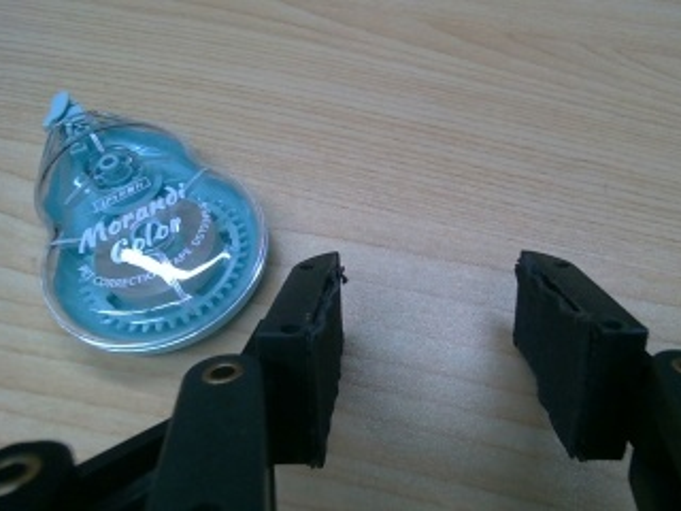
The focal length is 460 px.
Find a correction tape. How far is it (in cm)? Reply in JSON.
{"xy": [154, 260], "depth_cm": 10.8}
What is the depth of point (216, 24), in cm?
18.1
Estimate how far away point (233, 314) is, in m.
0.112
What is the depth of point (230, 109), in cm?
15.5
